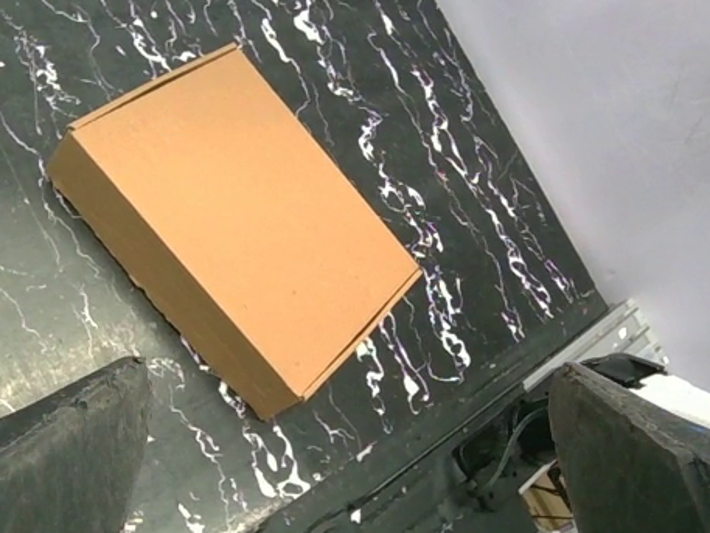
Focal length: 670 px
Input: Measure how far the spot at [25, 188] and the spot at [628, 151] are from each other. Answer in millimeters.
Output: Roughly 663 millimeters.
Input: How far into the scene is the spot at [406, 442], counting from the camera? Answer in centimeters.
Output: That's 61.5 centimeters.
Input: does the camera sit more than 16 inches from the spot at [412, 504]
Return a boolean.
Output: True
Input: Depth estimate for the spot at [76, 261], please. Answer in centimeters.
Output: Depth: 50.9 centimeters.
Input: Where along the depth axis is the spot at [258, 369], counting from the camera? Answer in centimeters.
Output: Looks like 50.6 centimeters.
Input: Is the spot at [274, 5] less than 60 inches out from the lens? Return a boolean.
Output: True
